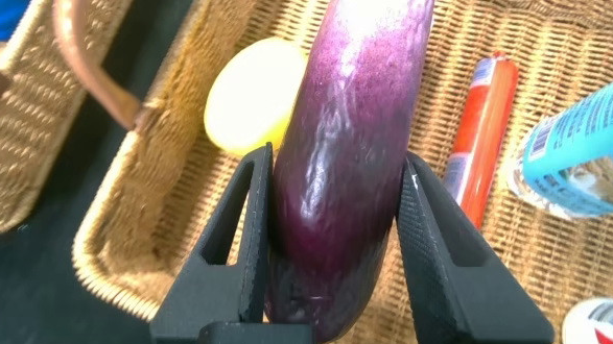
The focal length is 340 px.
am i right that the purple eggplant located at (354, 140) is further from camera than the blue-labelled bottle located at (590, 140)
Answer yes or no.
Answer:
no
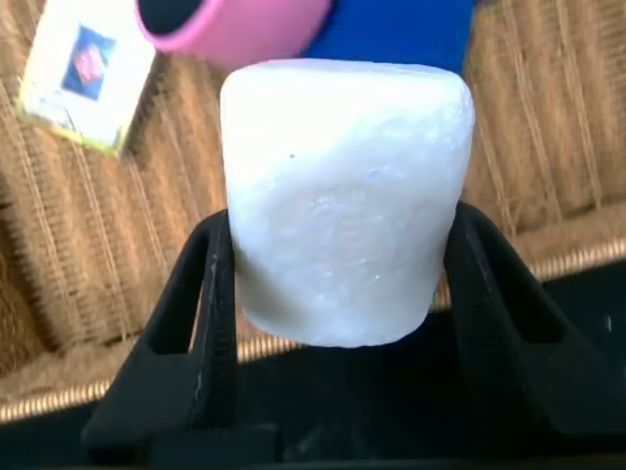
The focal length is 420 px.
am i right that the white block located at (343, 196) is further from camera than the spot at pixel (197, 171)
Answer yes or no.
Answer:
no
